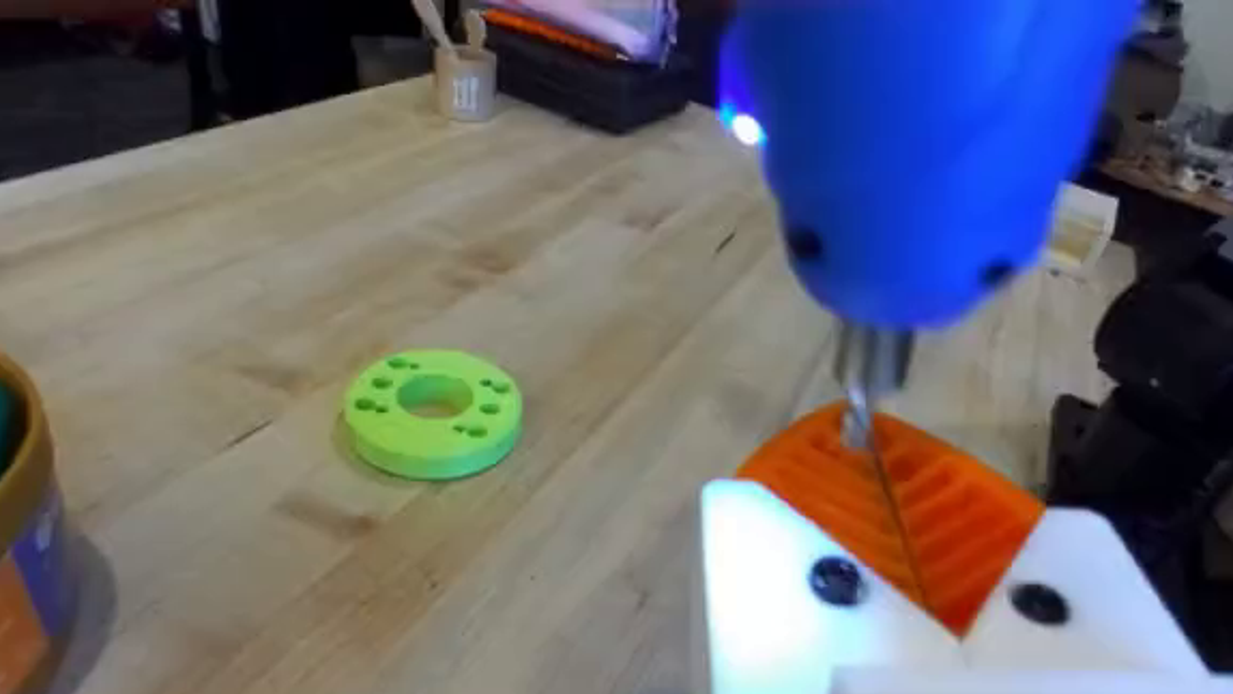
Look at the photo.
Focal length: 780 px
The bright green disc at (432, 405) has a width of 87mm.
